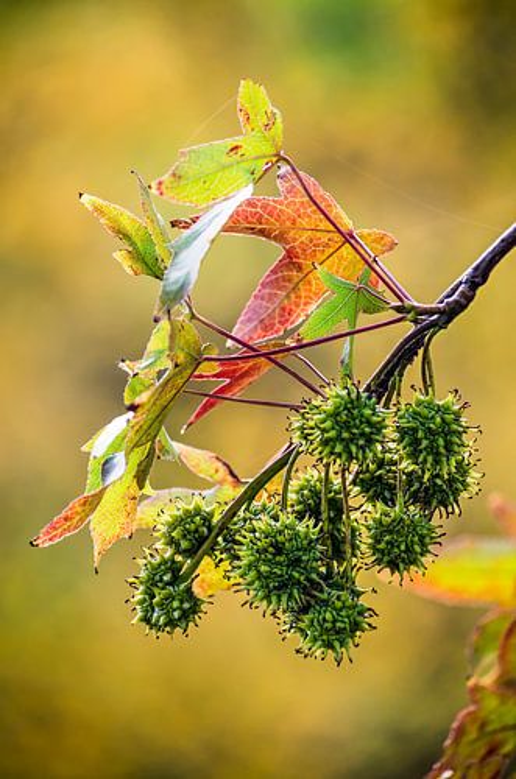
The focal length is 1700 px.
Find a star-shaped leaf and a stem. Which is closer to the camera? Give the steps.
Star-shaped leaf: at (298, 254), depth: about 59.8 cm
Stem: at (303, 343), depth: about 52.4 cm
Comparison: 52.4 < 59.8
Answer: stem
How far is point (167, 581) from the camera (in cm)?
52.4
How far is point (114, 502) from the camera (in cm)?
52.9
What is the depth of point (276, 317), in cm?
59.2
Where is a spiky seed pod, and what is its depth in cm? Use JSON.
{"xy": [279, 561], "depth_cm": 50.8}
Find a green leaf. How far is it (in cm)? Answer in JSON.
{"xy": [166, 387], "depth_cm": 50.3}
